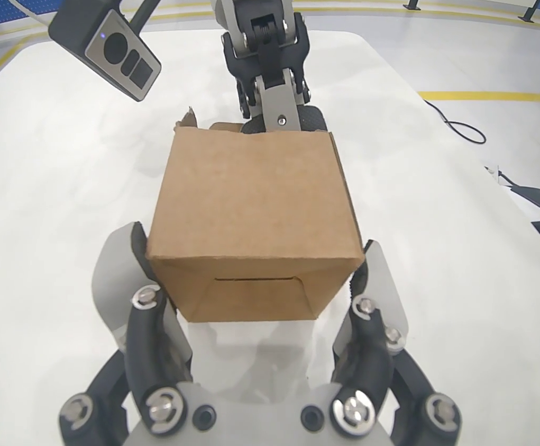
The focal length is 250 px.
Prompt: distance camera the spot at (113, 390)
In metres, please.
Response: 0.070m

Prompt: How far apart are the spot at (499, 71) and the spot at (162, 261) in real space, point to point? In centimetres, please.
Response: 263.5cm

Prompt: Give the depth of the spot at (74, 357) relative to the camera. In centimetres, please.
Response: 13.3cm

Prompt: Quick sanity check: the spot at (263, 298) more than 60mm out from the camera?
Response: Yep

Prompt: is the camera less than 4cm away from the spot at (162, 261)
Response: Nope

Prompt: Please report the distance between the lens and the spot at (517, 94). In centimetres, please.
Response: 160.9cm

